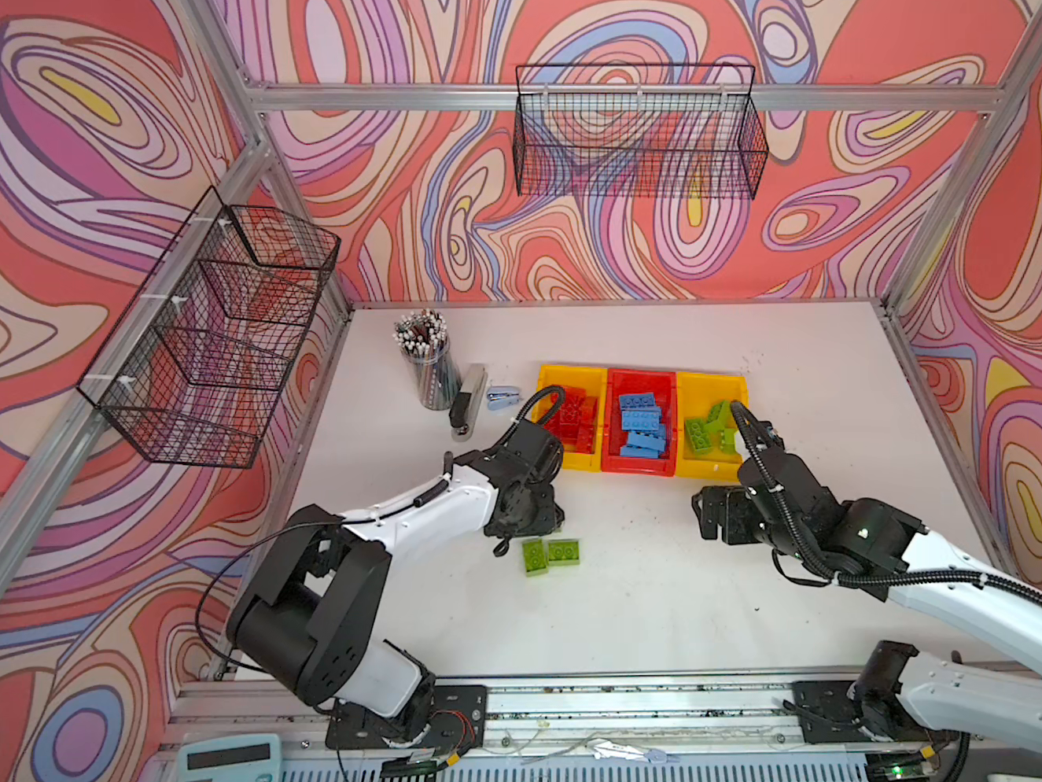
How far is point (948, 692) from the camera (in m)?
0.591
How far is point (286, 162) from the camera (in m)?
1.016
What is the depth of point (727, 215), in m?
1.136
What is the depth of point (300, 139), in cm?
100.0
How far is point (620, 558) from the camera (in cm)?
90.6
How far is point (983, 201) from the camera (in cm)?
101.6
